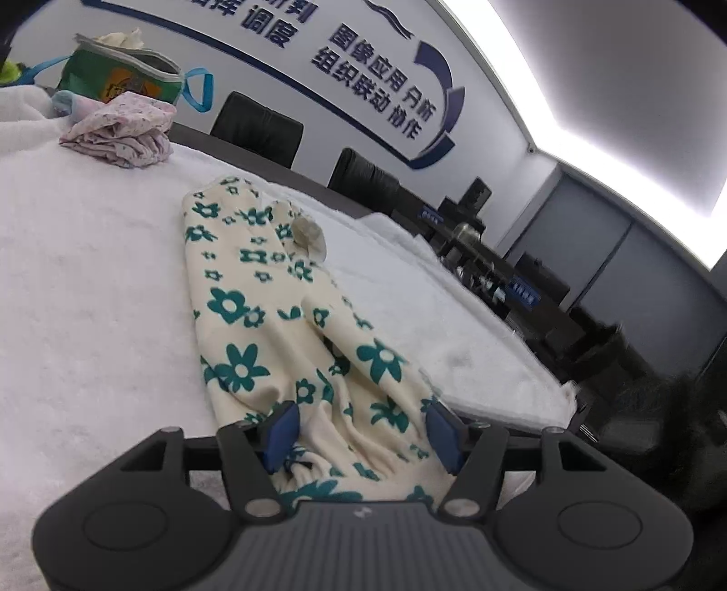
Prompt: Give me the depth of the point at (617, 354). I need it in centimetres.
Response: 65 centimetres

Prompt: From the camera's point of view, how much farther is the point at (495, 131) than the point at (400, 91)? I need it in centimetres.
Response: 86 centimetres

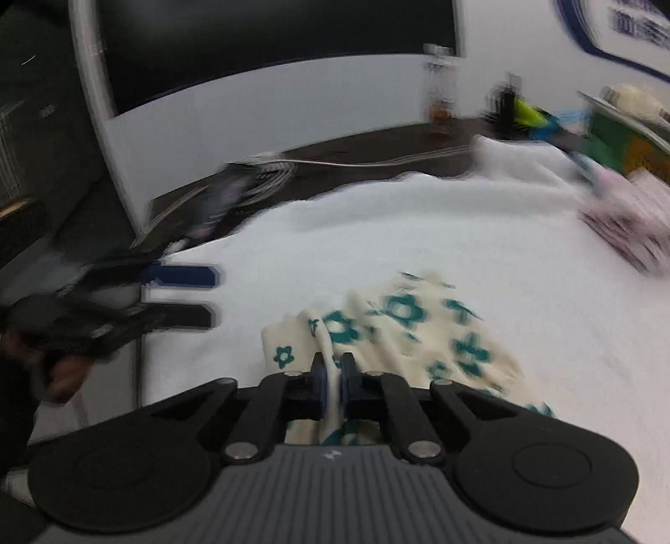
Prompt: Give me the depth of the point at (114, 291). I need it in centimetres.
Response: 20 centimetres

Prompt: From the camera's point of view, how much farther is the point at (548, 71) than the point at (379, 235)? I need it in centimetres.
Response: 116 centimetres

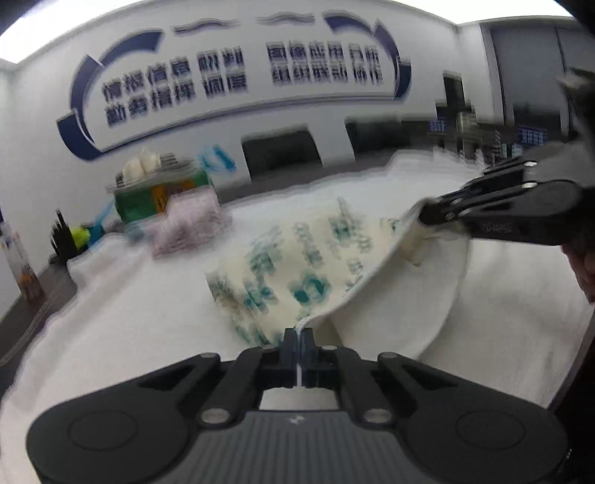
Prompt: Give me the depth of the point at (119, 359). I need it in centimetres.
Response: 25 centimetres

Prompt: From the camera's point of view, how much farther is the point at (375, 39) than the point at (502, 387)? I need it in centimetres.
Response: 226 centimetres

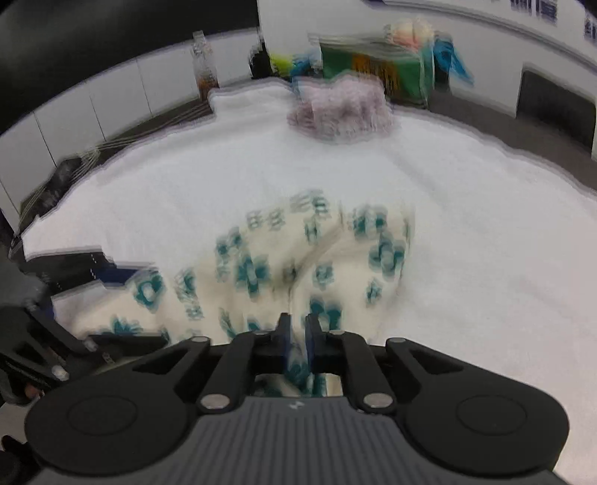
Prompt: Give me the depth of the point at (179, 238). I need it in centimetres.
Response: 28 centimetres

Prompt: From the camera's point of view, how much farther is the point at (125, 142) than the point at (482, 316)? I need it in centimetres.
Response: 33 centimetres

